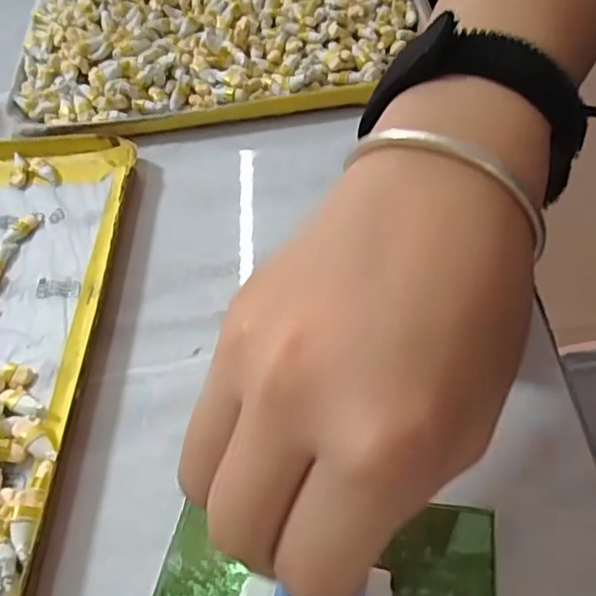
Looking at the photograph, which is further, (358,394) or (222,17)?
(222,17)

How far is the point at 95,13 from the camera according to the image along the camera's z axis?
35.8 cm

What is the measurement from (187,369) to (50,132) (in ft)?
0.524

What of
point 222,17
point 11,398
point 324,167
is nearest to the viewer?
point 11,398

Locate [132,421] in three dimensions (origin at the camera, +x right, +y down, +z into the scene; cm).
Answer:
(-6.2, 4.6, 22.9)

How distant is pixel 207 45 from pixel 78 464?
9.40 inches

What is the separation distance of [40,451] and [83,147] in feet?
0.538

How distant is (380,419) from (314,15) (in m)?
0.293

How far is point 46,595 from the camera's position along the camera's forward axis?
7.80 inches

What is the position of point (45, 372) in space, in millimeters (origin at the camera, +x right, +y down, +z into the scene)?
(-101, 30, 243)

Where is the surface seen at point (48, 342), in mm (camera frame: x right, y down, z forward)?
(-103, 18, 251)

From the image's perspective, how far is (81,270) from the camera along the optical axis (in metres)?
0.272

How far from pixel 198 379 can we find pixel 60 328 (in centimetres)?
6.6

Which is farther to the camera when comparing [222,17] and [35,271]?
[222,17]

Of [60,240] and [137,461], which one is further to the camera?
[60,240]

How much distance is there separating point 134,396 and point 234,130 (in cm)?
15.6

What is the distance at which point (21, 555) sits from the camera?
19.3cm

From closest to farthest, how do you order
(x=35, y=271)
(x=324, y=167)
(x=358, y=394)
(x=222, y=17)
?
(x=358, y=394) < (x=35, y=271) < (x=324, y=167) < (x=222, y=17)

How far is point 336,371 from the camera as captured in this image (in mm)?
117

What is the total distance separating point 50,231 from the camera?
28.6cm

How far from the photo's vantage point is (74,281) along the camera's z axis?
0.879ft

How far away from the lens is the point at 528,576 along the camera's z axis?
0.617ft

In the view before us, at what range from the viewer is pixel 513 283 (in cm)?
14.4
